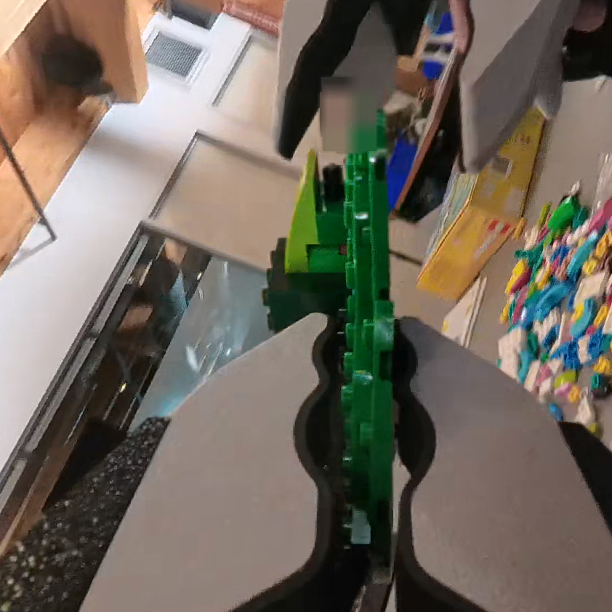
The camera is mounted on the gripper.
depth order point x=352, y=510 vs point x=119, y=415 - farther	Point x=119, y=415.
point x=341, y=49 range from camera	21.1 centimeters.
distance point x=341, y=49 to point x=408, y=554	18.4 centimeters.
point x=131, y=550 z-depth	7.2 centimeters.
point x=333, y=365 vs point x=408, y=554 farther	Point x=333, y=365.
